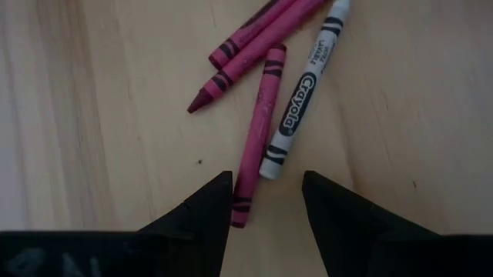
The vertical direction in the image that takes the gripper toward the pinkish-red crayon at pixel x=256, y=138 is up.
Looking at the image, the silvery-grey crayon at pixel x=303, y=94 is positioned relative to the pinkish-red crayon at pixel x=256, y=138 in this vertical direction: up.
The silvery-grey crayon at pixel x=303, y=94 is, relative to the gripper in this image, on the right.
